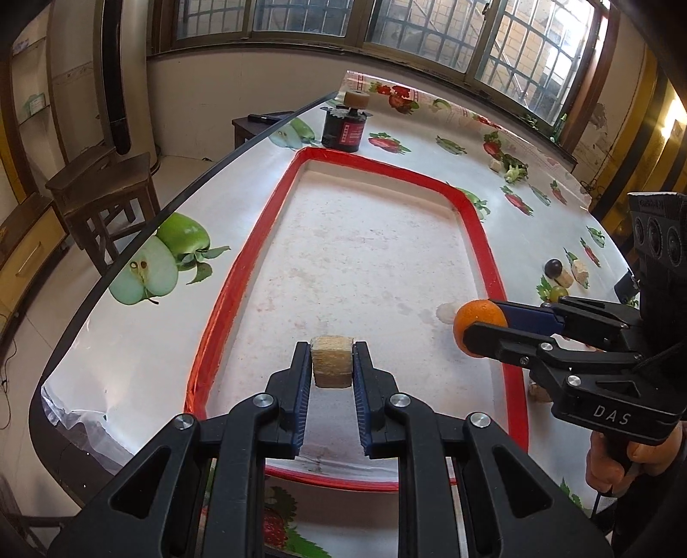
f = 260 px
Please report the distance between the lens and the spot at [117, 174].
0.702 metres
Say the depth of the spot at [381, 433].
0.069 metres
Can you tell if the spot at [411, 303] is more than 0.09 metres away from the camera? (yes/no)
yes
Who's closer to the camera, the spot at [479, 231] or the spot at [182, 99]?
the spot at [479, 231]
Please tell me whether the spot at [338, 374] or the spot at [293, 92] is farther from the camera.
the spot at [293, 92]
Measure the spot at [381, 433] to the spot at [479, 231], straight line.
0.247 metres
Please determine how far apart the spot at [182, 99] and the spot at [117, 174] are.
0.986 metres
